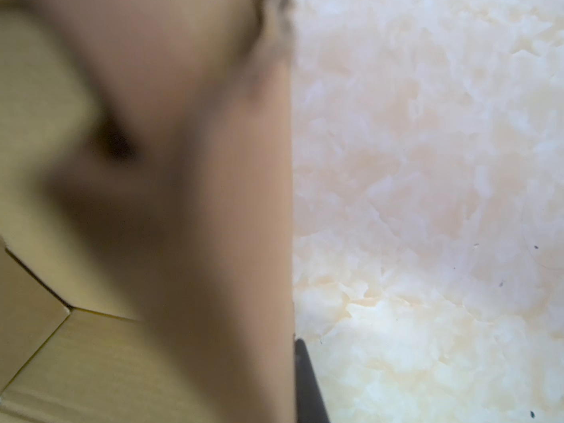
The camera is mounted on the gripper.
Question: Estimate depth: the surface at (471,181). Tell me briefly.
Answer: Estimated at 21.7 centimeters.

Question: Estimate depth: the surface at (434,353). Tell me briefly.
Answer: Estimated at 22.2 centimeters.

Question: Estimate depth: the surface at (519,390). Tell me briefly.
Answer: Estimated at 23.4 centimeters.

